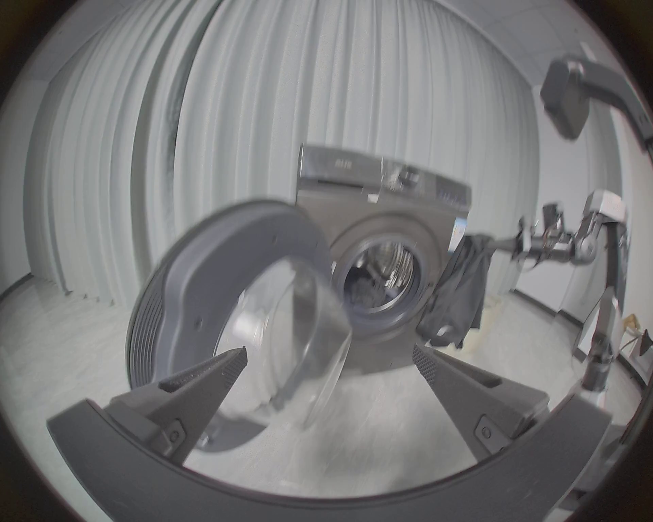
[INFO] distance from camera to the point at (388,152): 35.7 inches
[INFO] the point at (223,183)/the point at (417,288) farther from lens: the point at (223,183)
[INFO] depth to the point at (310,163): 15.2 inches
[INFO] distance from camera to the point at (406,217): 18.9 inches
[INFO] depth at the point at (344,345): 14.3 inches
[INFO] direct distance the point at (223,183)–the point at (388,152): 36.7 inches
[INFO] the point at (427,111) range from camera: 33.9 inches
